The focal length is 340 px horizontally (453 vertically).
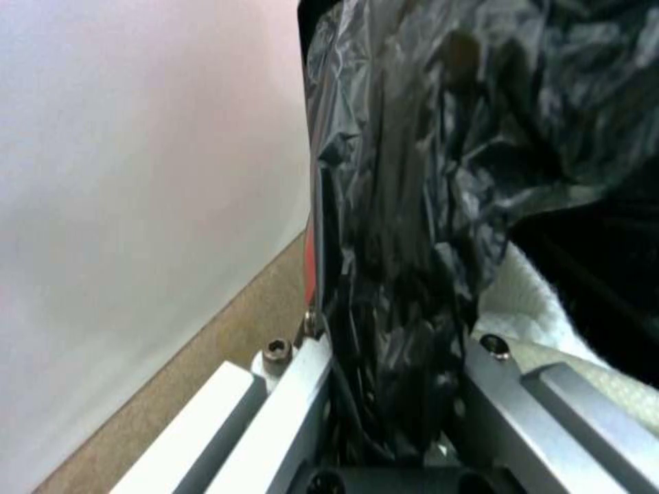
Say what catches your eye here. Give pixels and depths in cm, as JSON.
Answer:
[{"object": "crinkly black bag liner", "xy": [412, 171], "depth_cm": 6.5}]

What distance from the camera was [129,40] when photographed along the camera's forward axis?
264 millimetres

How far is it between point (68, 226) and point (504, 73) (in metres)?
0.304

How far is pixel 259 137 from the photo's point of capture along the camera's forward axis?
0.393 meters

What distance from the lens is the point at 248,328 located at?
0.423 metres

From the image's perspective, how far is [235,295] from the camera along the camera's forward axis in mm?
423

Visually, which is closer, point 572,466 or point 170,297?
point 572,466

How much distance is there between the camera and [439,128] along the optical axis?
2.46 inches

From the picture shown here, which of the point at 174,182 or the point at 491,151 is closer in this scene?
the point at 491,151

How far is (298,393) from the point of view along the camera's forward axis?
0.075 meters

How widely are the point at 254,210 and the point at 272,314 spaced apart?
0.106 meters

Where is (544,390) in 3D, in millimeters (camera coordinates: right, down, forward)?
(50, 25, 75)

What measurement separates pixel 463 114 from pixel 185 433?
0.072 m

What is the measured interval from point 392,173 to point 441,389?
3.7cm

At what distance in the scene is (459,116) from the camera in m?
0.062

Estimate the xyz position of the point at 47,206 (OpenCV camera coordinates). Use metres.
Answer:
(-0.207, -0.020, 0.247)

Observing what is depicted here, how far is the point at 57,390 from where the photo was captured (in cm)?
28.5

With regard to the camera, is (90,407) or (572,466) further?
(90,407)
